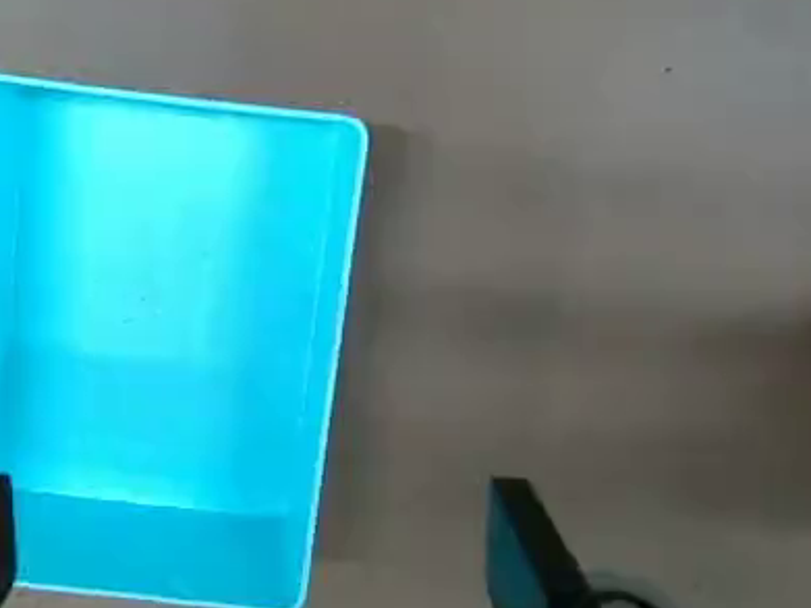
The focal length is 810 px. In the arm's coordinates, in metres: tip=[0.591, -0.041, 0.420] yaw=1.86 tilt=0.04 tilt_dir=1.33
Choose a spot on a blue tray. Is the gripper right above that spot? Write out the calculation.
Blue tray: at (148, 343)
Where the gripper would land: (278, 215)
Gap right in the picture ~ -0.096 m
Gap up in the picture ~ -0.095 m
Picture right, in the arm's axes = (cos(yaw), sin(yaw)) = (cos(1.86), sin(1.86)) = (-0.285, 0.958)
Picture up, in the arm's axes = (-sin(yaw), cos(yaw)) = (-0.958, -0.285)
Move = gap right * picture right + gap up * picture up = -0.096 * (-0.285, 0.958) + (-0.095) * (-0.958, -0.285) = (0.118, -0.065) m
Goal = tip + move = (0.591, -0.041) + (0.118, -0.065) = (0.709, -0.106) m
Length of the move = sqrt(0.118**2 + (-0.065)**2) = 0.135 m
Lined up (within 0.02 m)? 0.135 >= 0.02, so no
